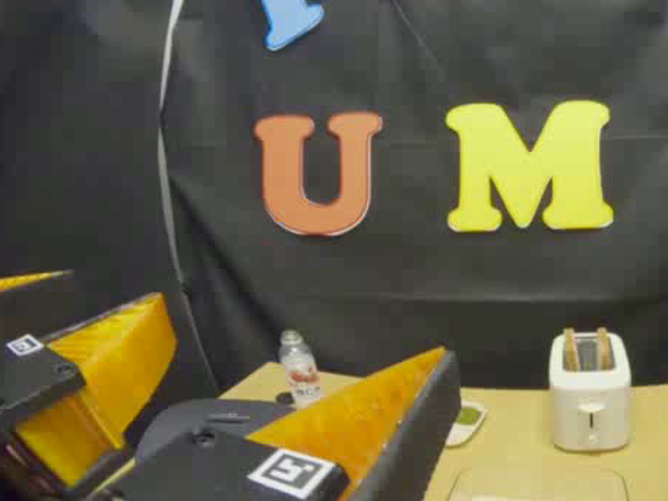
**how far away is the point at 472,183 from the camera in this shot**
Approx. 37.3 inches.

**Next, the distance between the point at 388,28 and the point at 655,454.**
Approx. 42.8 inches.

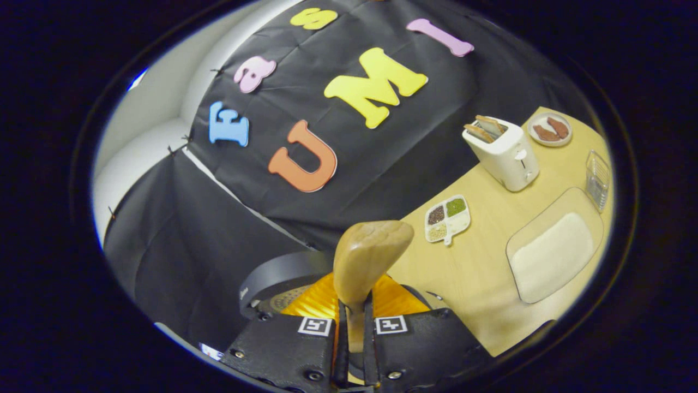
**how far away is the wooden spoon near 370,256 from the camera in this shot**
Approx. 2.9 inches.

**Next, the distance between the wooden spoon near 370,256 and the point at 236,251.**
Approx. 38.9 inches.

